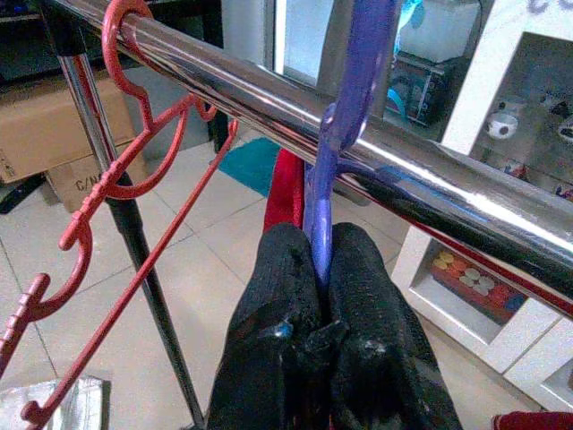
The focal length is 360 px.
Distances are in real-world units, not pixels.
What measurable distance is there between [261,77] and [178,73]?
4.5 cm

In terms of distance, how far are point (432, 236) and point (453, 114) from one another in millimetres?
705

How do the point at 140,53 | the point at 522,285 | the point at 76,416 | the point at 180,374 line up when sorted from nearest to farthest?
the point at 522,285 → the point at 140,53 → the point at 180,374 → the point at 76,416

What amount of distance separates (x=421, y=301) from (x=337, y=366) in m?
1.023

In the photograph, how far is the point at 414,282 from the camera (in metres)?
1.002

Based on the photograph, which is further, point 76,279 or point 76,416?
point 76,416

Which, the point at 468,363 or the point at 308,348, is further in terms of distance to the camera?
the point at 468,363

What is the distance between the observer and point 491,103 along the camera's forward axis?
638mm

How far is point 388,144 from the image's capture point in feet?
0.297

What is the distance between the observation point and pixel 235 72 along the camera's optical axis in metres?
0.127

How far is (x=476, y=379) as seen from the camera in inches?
36.53

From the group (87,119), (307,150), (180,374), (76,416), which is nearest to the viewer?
(307,150)

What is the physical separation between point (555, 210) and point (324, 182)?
0.170ft

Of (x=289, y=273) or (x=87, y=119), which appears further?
(x=87, y=119)

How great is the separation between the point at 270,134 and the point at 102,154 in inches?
10.22

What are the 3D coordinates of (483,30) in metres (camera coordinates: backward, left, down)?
(-0.594, -0.324, -0.299)

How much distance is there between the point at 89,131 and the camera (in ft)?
1.012

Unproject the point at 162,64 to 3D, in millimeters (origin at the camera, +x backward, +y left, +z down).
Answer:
(-153, 53, -62)

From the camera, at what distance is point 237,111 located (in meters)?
0.129

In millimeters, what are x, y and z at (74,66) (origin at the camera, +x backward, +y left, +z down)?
(-280, 166, -113)

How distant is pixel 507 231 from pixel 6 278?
4.695 feet

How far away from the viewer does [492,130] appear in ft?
2.283

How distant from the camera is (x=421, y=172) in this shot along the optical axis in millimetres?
87
